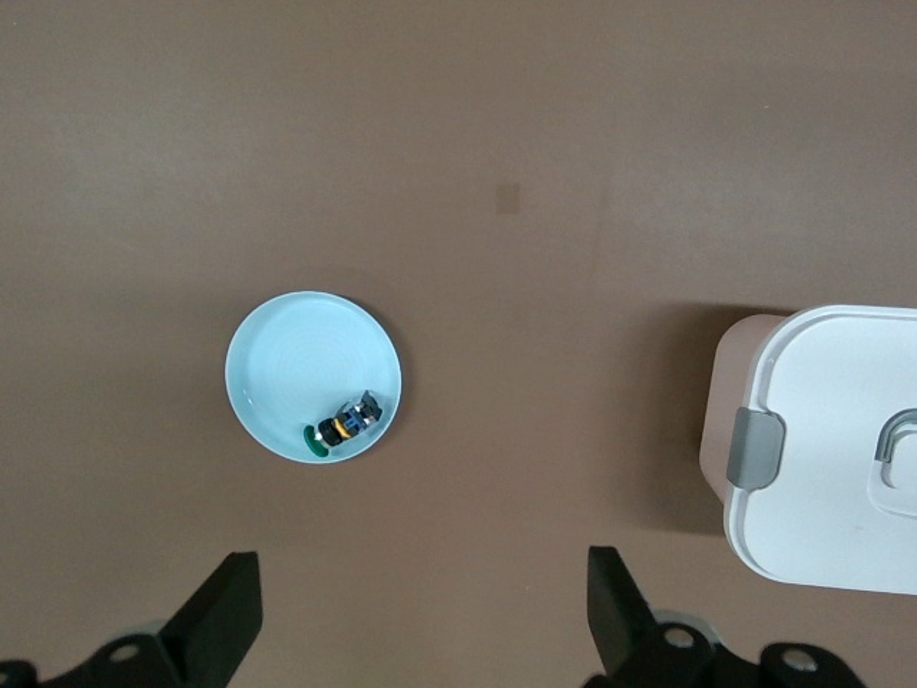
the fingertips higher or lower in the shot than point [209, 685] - higher
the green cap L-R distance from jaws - left: 11.5 cm
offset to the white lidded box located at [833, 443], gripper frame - right: 30.1 cm, then down: 3.5 cm, then forward: 26.6 cm
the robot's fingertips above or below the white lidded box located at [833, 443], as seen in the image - below
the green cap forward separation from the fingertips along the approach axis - 40.2 cm
